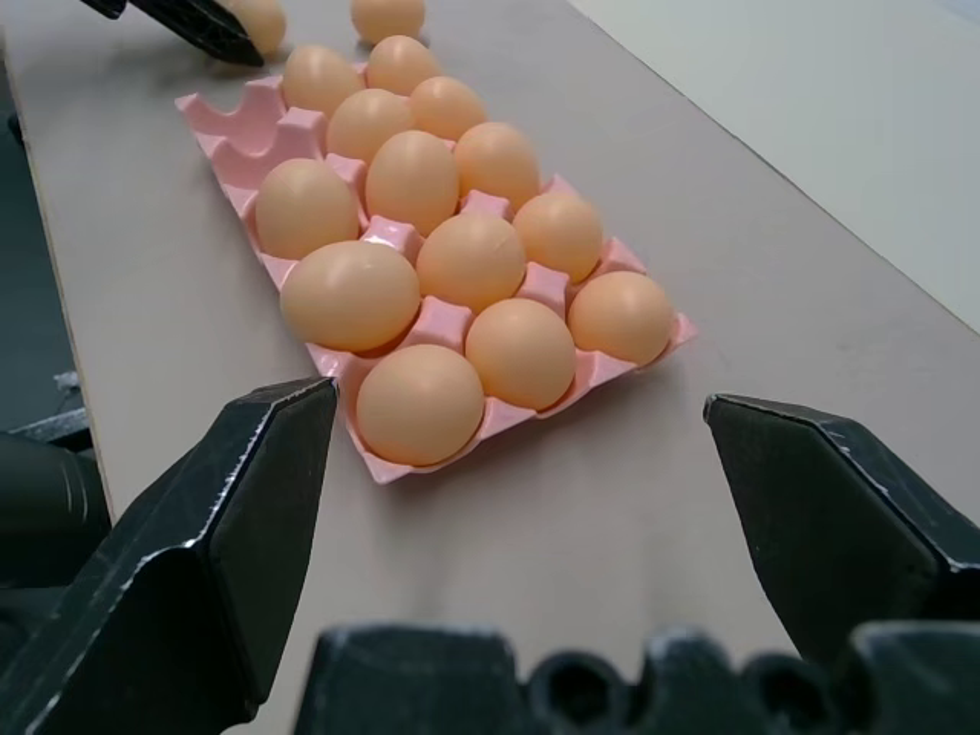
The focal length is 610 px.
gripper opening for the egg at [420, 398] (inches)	1.6
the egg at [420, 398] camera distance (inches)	7.5
